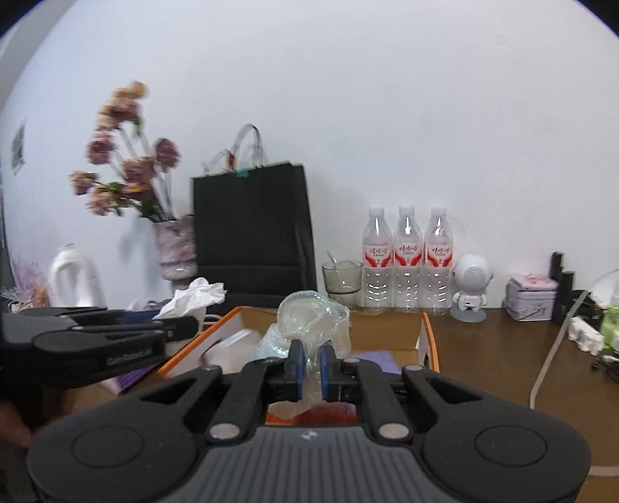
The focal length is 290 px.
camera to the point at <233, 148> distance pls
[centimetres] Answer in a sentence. The point at <233, 148> appears at a camera distance of 60.7 cm.
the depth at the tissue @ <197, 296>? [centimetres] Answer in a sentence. By my estimate, the tissue @ <197, 296> is 23.1 cm from the camera.
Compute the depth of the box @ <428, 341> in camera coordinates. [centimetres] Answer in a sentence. The distance between the lens and the box @ <428, 341> is 36.5 cm.
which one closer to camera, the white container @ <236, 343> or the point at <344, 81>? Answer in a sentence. Comparing the white container @ <236, 343> and the point at <344, 81>, the smaller distance from the camera belongs to the white container @ <236, 343>.
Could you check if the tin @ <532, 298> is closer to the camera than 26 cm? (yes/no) no
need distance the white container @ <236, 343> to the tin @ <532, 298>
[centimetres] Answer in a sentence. Between the white container @ <236, 343> and the tin @ <532, 298>, the distance is 57.4 cm.
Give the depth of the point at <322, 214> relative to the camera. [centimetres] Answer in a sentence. Relative to the camera, the point at <322, 214> sits at a depth of 63.3 cm.
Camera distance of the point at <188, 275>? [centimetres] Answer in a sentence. In this image, the depth of the point at <188, 275> is roughly 65.9 cm.
